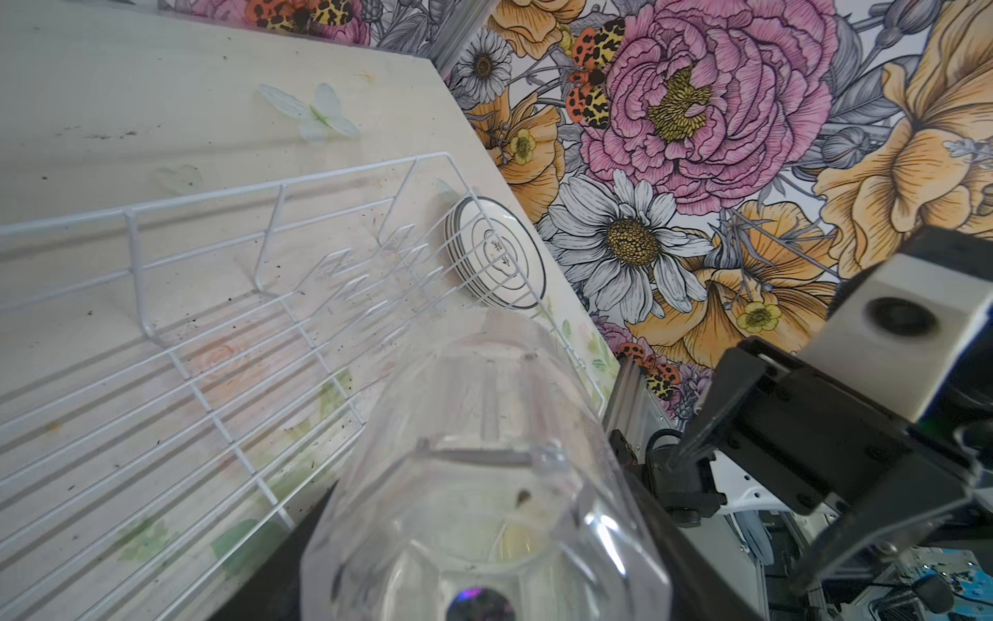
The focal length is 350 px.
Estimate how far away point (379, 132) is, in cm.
50.5
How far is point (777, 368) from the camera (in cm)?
20.0
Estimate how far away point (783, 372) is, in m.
0.20
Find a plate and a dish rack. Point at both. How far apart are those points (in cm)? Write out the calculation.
Plate: pixel (487, 287), depth ≈ 46.8 cm
Dish rack: pixel (194, 378), depth ≈ 23.9 cm
Gap in the image plane ≈ 21.4 cm
Depth gap = 46.8 - 23.9 = 22.9 cm
Straight-line distance = √(gap in the image plane² + depth gap²) = √(21.4² + 22.9²) = 31.3 cm
